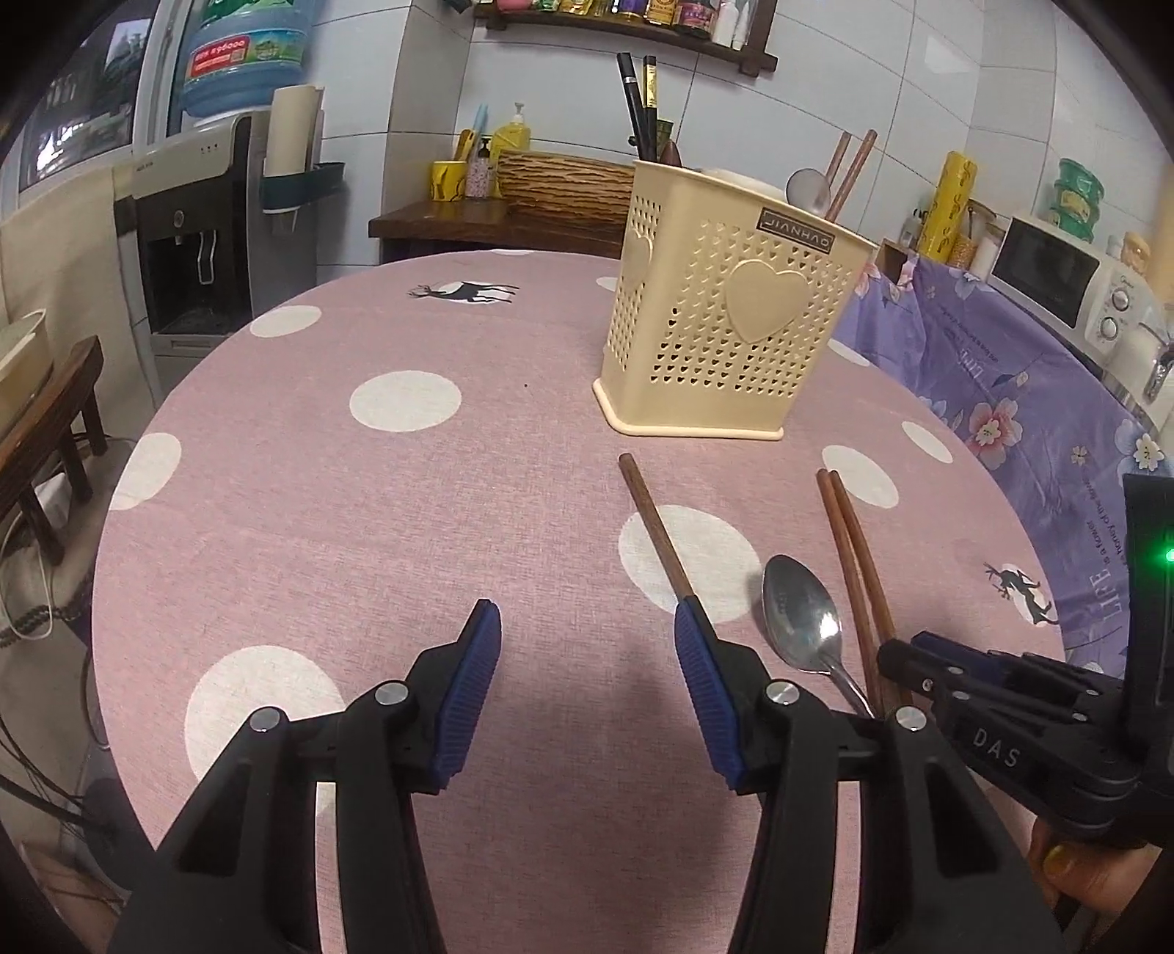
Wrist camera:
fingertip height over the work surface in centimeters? The tips are 3.7 centimeters up.
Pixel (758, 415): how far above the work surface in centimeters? It's 1.8 centimeters up.
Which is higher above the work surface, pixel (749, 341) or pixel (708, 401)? It's pixel (749, 341).
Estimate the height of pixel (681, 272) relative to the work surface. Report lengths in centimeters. Its height is 10.2 centimeters.
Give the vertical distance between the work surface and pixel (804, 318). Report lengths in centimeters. It's 9.2 centimeters up.
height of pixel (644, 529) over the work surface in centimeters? Its height is 0.0 centimeters.
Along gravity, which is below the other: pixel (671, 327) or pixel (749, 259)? Pixel (671, 327) is lower.
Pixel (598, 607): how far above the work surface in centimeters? Its height is 0.0 centimeters.
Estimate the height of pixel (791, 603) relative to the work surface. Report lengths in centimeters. Its height is 1.8 centimeters.
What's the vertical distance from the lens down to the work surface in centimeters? The camera is at 15.0 centimeters.
